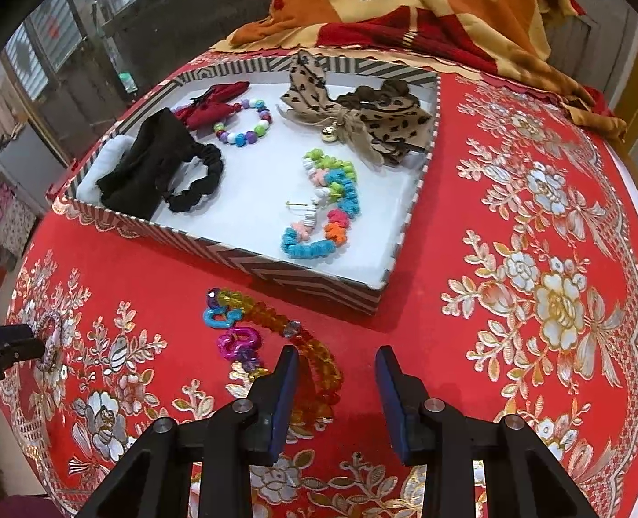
<question>Which is nearer to us in this shot, pixel 485,329 or pixel 381,450?
A: pixel 485,329
B: pixel 381,450</question>
<answer>B</answer>
<question>what is distance of pixel 448,366 to the camera
A: 220 millimeters
B: 116 millimeters</question>
<answer>B</answer>
<question>How far away does pixel 257,269 sit from the point where this was shot?
A: 129 millimeters
B: 236 millimeters</question>
<answer>A</answer>
<question>Which has the larger depth value, pixel 306,473 or pixel 105,366?
A: pixel 306,473
B: pixel 105,366</question>
<answer>B</answer>
